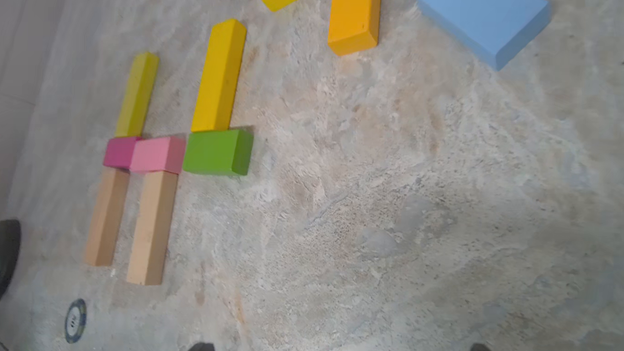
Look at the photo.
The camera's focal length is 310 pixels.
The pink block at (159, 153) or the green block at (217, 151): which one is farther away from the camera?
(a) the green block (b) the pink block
b
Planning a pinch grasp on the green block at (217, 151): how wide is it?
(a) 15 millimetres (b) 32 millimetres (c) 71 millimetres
b
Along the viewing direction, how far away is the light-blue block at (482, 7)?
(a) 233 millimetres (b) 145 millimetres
b
